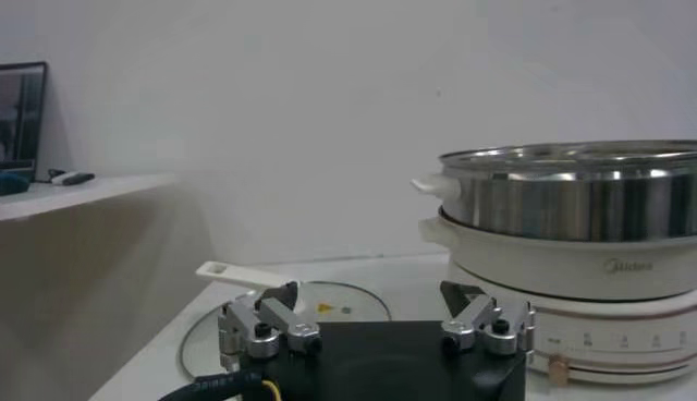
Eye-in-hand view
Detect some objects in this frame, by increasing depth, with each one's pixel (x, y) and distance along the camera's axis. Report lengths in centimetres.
1. stainless steel steamer pot: [630, 191]; 29.3 cm
2. white electric cooker: [600, 239]; 30.6 cm
3. dark blue object: [10, 183]; 47.9 cm
4. black framed monitor: [23, 85]; 67.3 cm

